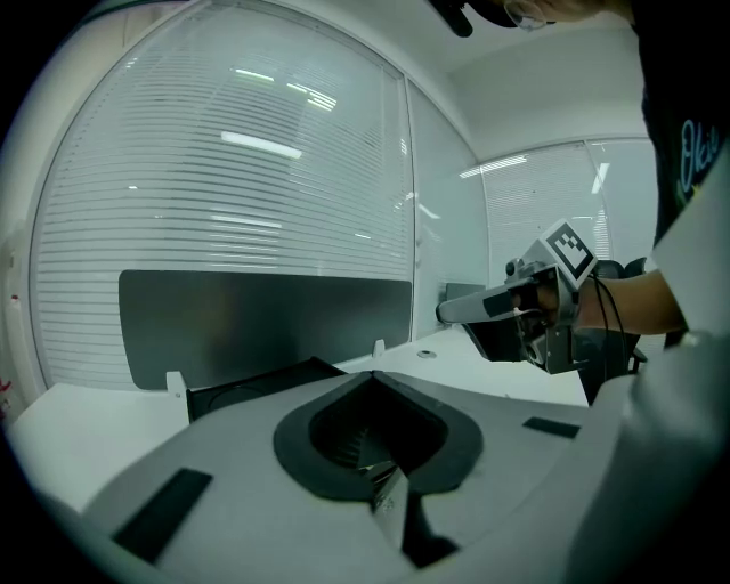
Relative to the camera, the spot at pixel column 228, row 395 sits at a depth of 7.4 inches.
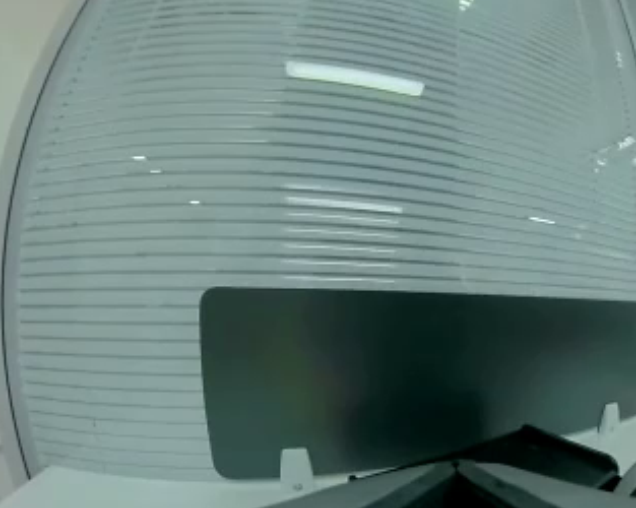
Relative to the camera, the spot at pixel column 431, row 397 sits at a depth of 13.7 inches.
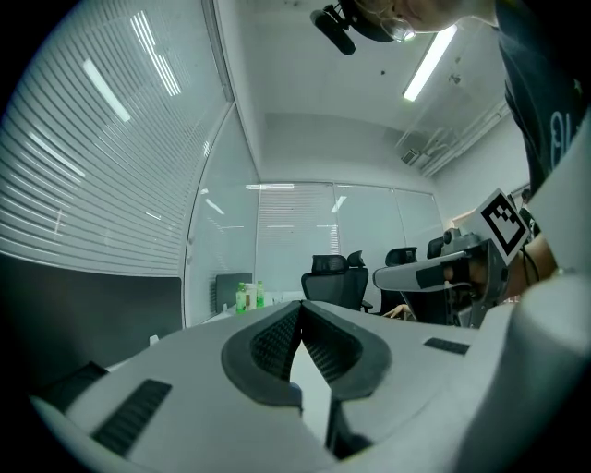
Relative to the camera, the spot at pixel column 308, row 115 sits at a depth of 90.7 inches.
